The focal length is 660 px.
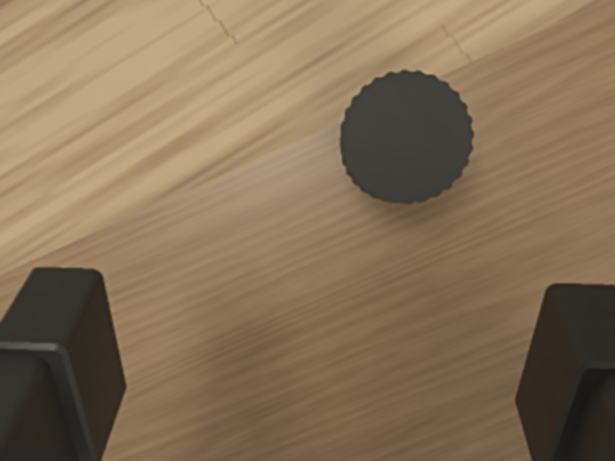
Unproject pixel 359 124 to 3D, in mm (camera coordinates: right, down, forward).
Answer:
(10, -20, 123)

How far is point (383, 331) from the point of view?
0.512 ft

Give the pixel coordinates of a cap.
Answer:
[405, 138]

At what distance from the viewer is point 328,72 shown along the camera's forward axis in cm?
15.6

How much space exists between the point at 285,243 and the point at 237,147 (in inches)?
1.01

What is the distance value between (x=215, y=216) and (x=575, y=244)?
3.33 inches

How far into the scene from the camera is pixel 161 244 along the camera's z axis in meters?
0.158

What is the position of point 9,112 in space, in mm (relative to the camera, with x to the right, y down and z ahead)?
(-72, -29, 160)

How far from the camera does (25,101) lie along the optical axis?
0.525ft

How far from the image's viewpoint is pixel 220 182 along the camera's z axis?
15.6 cm

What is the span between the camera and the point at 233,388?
0.159 m

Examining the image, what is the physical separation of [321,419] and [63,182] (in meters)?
0.085

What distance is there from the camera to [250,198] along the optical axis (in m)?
0.156

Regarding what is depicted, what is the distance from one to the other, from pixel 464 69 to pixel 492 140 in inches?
0.70

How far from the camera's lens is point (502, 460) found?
0.156m
